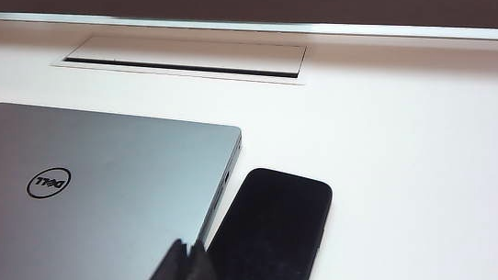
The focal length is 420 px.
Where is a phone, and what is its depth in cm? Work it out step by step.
Location: (264, 246)
Endpoints: (216, 230), (313, 261)
Span in the image = sqrt((313 - 216)**2 + (261 - 230)**2) = 102 px
Physical span ~ 8.0 cm
Distance from the camera = focal length * physical span / span in the image = 420 * 8.0 / 102 = 32.9 cm
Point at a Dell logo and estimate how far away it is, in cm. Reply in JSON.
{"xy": [50, 182], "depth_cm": 40.0}
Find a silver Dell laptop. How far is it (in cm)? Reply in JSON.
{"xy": [70, 200], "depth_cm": 37.7}
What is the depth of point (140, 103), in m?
0.541
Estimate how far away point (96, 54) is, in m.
0.672
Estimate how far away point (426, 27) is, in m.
0.602
